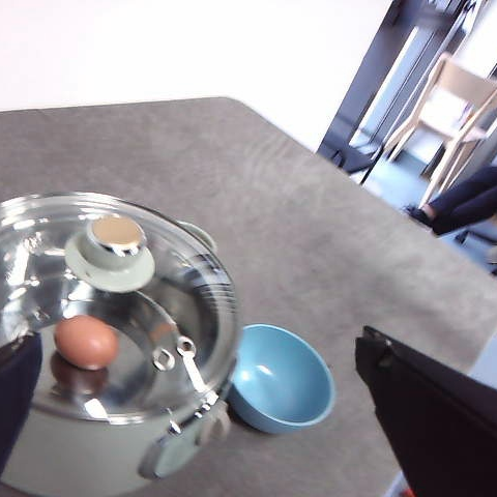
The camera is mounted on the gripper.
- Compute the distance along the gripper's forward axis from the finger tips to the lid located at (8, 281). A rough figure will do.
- 10 in.
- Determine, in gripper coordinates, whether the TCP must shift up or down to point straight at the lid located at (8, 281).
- Down.
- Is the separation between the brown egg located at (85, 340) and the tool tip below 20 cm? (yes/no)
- No.
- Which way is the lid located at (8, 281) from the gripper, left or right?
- Left.
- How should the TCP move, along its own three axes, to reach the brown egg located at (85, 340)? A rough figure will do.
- 4 in to the left, 6 in down, 9 in forward.
